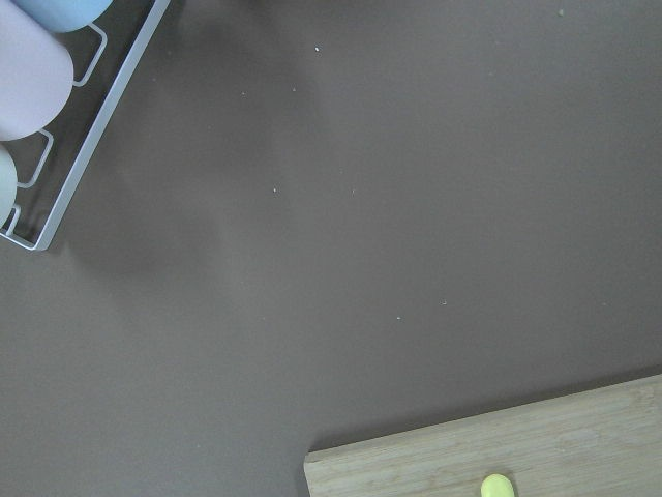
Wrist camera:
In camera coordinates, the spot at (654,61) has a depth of 34.9 cm.
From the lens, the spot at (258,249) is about 36.8 cm away.
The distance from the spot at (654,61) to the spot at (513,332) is 22.3 cm.
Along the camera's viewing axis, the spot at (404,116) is 36.1 cm out.
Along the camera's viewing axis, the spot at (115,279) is 37.5 cm out.
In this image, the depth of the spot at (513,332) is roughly 35.4 cm.
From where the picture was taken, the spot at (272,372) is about 36.6 cm away.
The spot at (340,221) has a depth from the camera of 36.4 cm.
